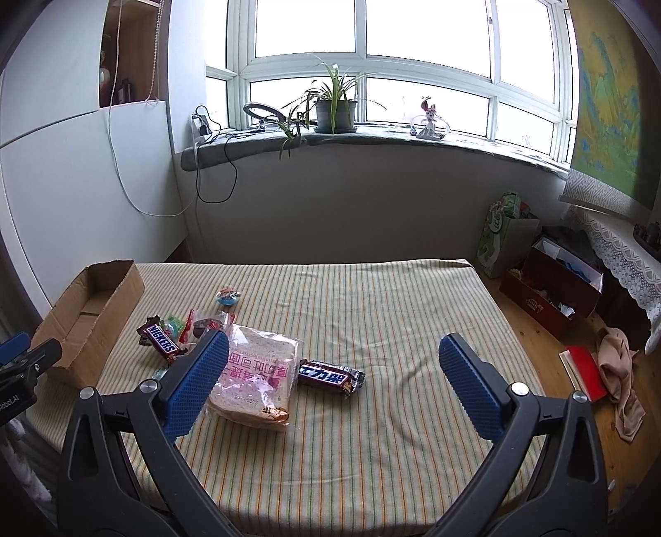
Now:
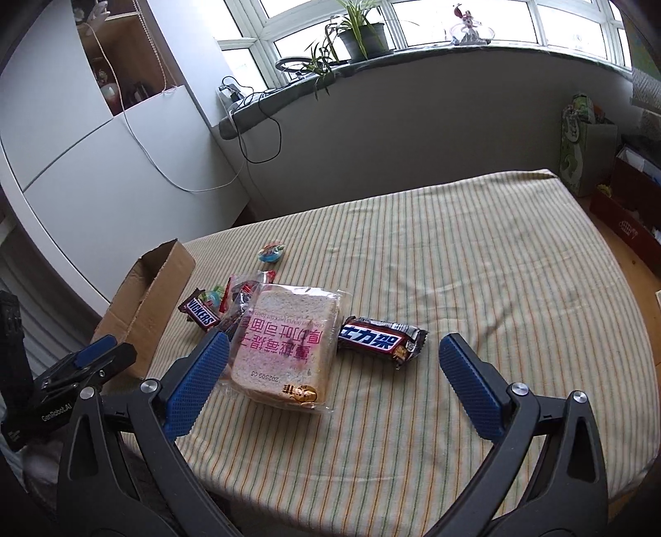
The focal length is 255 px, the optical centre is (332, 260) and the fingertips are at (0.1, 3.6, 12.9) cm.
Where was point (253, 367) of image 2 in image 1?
[231, 393]
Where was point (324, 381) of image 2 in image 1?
[289, 406]
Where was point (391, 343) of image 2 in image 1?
[340, 380]
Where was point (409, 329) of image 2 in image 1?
[351, 370]
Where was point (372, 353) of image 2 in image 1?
[324, 387]
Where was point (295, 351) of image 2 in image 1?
[267, 381]
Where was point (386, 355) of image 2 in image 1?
[336, 388]
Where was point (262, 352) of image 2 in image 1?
[240, 381]
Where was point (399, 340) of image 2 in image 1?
[346, 378]
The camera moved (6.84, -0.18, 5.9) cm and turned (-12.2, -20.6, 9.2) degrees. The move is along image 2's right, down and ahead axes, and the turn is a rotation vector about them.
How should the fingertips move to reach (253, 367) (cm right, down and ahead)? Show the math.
Same point in image 1: (231, 393)
Lens distortion: significant, but it mostly cancels in the depth
With the camera's turn undone = (231, 393) rotated by (12.2, 20.6, -9.2) degrees = (347, 330)
Parallax in x = 347 - 253 = 94 px
Pixels from centre = 347 - 332 = 15 px
Depth = (focal length · move right - pixels from centre · move ahead) / parallax = (255 · 6.84 - 15 · 5.9) / 94 = (1744.2 - 88.5) / 94 = 1655.7 / 94 = 17.6 cm
Right of the camera ≈ -6.0 cm
Down from the camera ≈ 8.2 cm
From the fingertips = (right, down, depth) - fingertips = (-6.0, 8.2, 17.6) - (0.1, 3.6, 12.9) = (-6.1, 4.6, 4.7) cm
Between the fingers? no
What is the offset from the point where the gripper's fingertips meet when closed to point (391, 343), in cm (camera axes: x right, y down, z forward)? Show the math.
Same point in image 1: (340, 380)
Lens distortion: small
With the camera's turn undone = (340, 380) rotated by (12.2, 20.6, -9.2) degrees = (449, 316)
Parallax in x = 449 - 391 = 58 px
Pixels from centre = 449 - 332 = 117 px
Depth = (focal length · move right - pixels from centre · move ahead) / parallax = (255 · 6.84 - 117 · 5.9) / 58 = (1744.2 - 690.3) / 58 = 1053.9 / 58 = 18.2 cm
Right of the camera ≈ 4.4 cm
Down from the camera ≈ 6.3 cm
From the fingertips = (right, down, depth) - fingertips = (4.4, 6.3, 18.2) - (0.1, 3.6, 12.9) = (4.3, 2.7, 5.3) cm
Between the fingers? no
